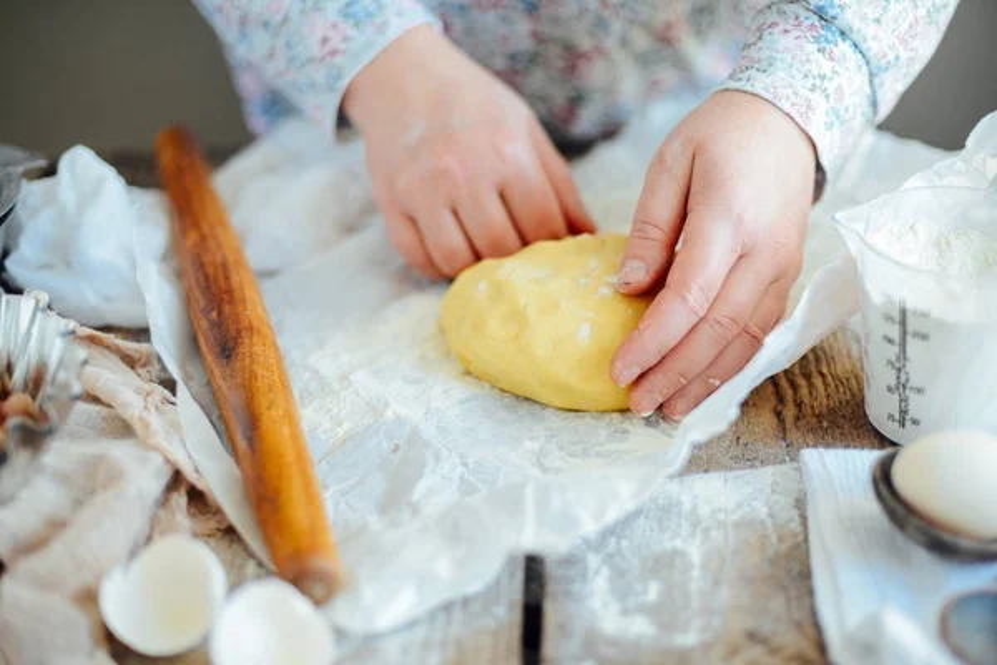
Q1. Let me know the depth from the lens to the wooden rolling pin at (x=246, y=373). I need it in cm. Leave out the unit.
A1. 67.1

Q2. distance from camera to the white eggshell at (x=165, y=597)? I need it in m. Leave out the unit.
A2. 0.566

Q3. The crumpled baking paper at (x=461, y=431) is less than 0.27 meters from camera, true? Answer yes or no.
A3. No

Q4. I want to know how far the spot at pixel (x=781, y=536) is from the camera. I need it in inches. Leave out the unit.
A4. 23.9

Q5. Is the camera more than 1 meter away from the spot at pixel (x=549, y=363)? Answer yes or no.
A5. No

